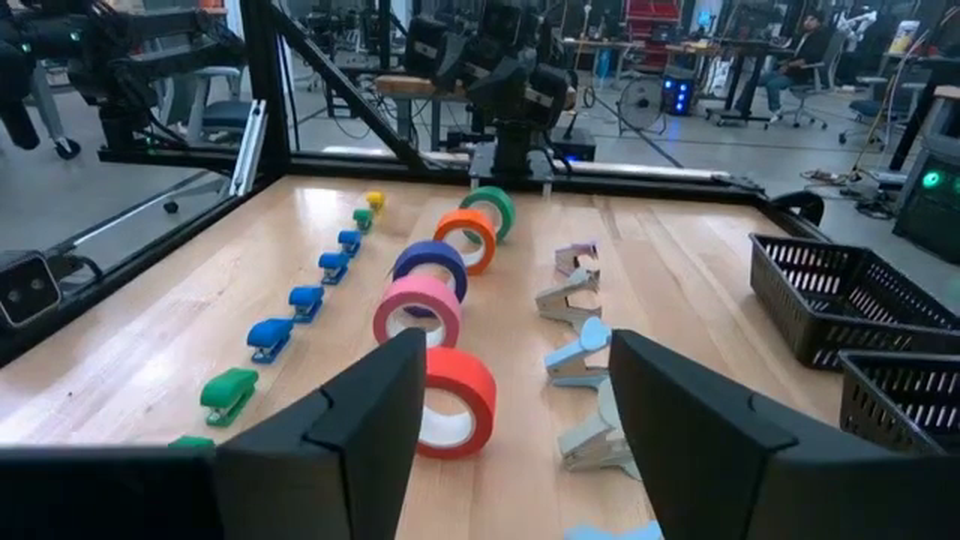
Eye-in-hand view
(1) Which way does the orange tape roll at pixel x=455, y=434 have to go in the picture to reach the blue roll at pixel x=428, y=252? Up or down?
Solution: up
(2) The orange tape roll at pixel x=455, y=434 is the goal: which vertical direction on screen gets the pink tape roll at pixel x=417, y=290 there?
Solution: down
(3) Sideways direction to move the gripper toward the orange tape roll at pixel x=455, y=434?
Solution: left
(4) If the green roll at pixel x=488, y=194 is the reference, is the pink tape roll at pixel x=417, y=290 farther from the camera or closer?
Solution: closer
